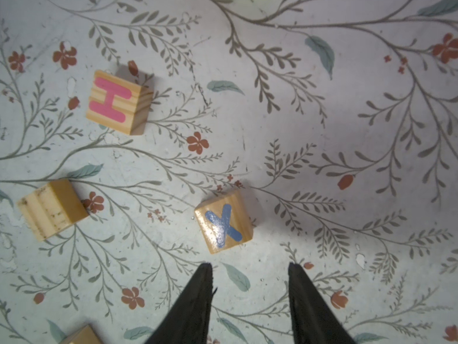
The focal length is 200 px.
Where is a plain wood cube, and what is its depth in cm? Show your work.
Pixel: (52, 208)
Opposite edges: (40, 187), (63, 229)
Span in the image = √((63 − 40)² + (229 − 187)²) = 48 px
Physical span ≈ 3.0 cm
Depth = focal length × physical span ÷ span in the image = 200 × 3.0 ÷ 48 = 12.5 cm
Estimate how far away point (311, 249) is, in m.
0.138
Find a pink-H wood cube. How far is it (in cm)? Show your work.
Pixel: (117, 102)
Opposite edges: (109, 127), (126, 80)
Span in the image = √((126 − 109)² + (127 − 80)²) = 50 px
Physical span ≈ 2.9 cm
Depth = focal length × physical span ÷ span in the image = 200 × 2.9 ÷ 50 = 11.6 cm
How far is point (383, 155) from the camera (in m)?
0.127
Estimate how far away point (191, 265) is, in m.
0.145
